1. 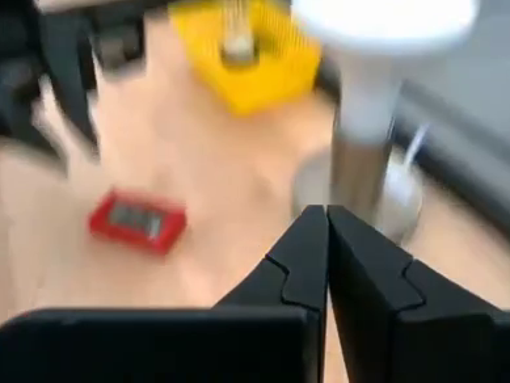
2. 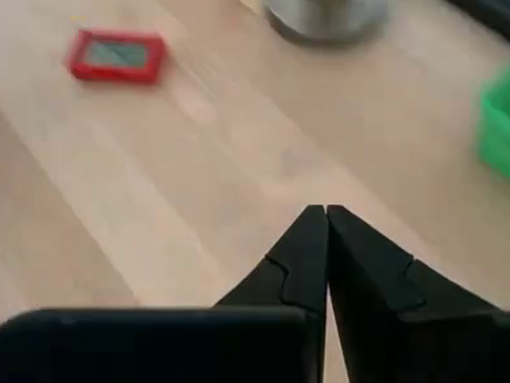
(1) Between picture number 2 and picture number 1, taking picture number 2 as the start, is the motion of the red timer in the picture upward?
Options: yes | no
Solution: no
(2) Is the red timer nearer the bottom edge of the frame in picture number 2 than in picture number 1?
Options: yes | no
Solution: no
